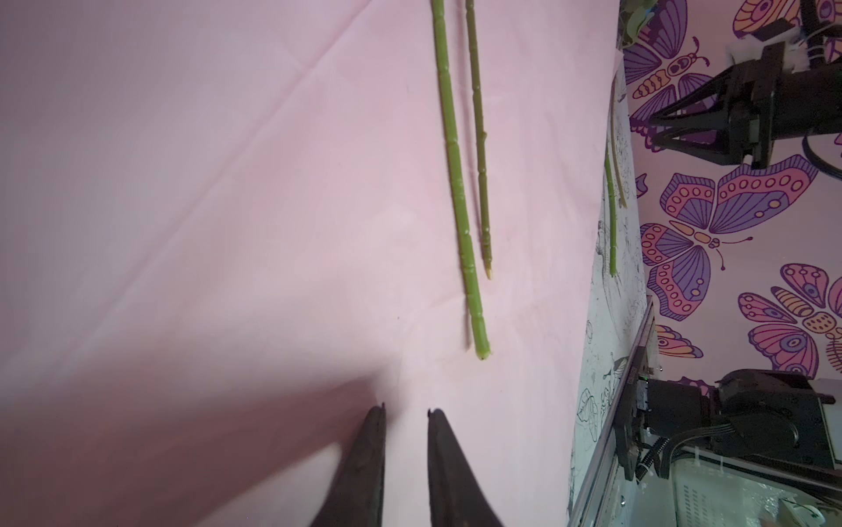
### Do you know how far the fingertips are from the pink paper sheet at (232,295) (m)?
0.063 m

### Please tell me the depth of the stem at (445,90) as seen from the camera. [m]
0.127 m

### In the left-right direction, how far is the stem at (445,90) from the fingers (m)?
0.020 m to the right

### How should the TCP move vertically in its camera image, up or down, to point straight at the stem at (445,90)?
up

